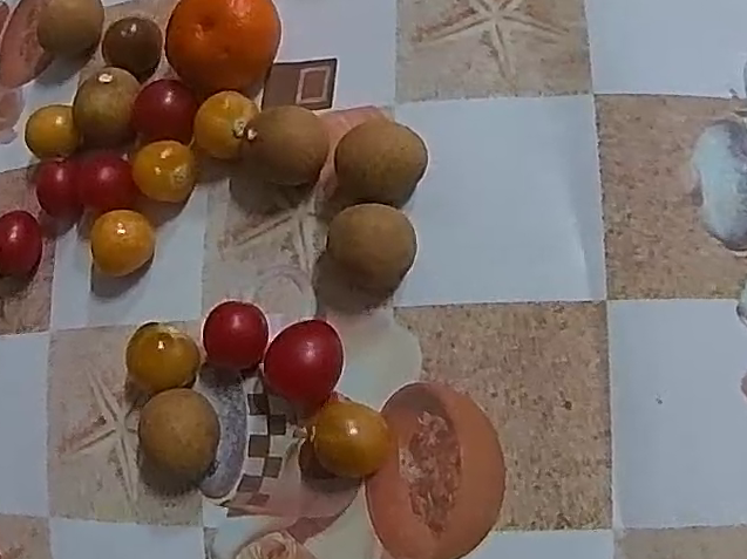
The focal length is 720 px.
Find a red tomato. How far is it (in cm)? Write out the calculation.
Location: (303, 362)
Edges: (282, 397), (329, 324)
Apparent size = √((329 − 282)² + (397 − 324)²) = 87 px
Real size ≈ 2.4 cm
Distance from the camera = focal length × real size ÷ apparent size = 720 × 2.4 ÷ 87 = 19.9 cm
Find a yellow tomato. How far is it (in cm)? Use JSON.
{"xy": [160, 166], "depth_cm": 20.4}
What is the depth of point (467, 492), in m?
0.21
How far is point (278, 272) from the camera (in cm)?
21.7
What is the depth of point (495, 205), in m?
0.21
